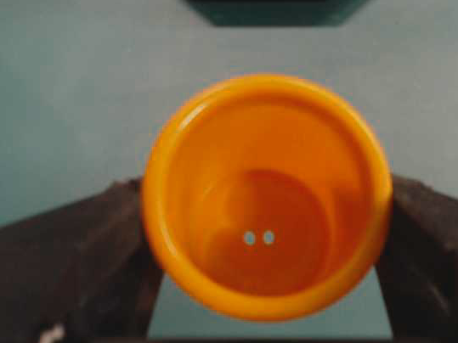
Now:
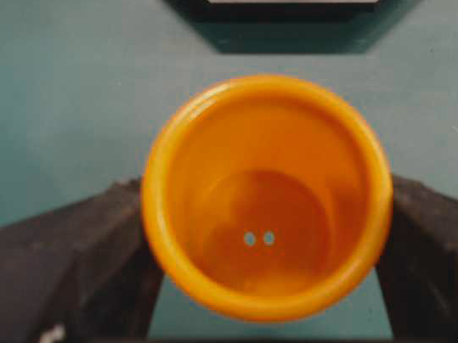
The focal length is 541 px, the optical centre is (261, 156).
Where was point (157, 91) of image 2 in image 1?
[160, 55]
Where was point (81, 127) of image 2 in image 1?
[94, 85]
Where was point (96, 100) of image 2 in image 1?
[107, 63]
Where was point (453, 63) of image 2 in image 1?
[415, 32]
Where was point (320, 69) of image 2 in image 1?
[301, 37]
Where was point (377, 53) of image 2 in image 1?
[350, 25]
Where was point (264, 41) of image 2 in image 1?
[253, 15]
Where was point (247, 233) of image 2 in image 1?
moved
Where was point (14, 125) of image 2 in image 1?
[35, 83]
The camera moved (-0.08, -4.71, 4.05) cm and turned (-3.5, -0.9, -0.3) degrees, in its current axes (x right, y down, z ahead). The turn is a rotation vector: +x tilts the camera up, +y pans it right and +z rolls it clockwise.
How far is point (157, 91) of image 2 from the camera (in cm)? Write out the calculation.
In image 1: (160, 55)
Lens distortion: small
Without the rotation = (160, 55) rotated by (3.5, 0.9, 0.3) degrees = (168, 20)
Parallax in y = 20 - 91 = -71 px
Pixels from centre = 20 - 156 = -136 px
Depth = (focal length * move down - pixels from centre * move ahead) / parallax = (541 * (-4.71) - (-136) * 4.05) / (-71) = (-2548.11 - (-550.8)) / (-71) = -1997.31 / (-71) = 28.1 cm
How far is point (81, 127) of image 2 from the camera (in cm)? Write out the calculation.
In image 1: (94, 85)
Lens distortion: small
Without the rotation = (94, 85) rotated by (3.5, 0.9, 0.3) degrees = (102, 51)
Parallax in y = 51 - 127 = -76 px
Pixels from centre = 51 - 156 = -105 px
Depth = (focal length * move down - pixels from centre * move ahead) / parallax = (541 * (-4.71) - (-105) * 4.05) / (-76) = (-2548.11 - (-425.25)) / (-76) = -2122.86 / (-76) = 27.9 cm
